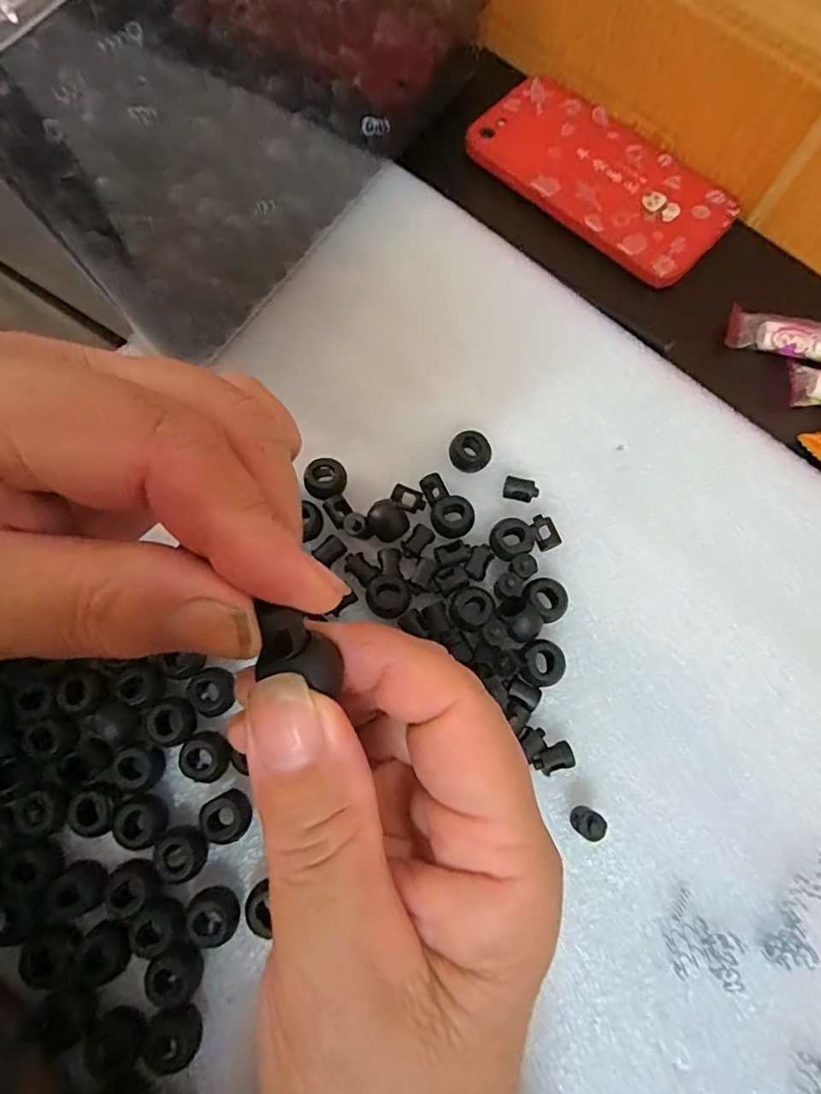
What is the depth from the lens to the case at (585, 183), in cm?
29.0
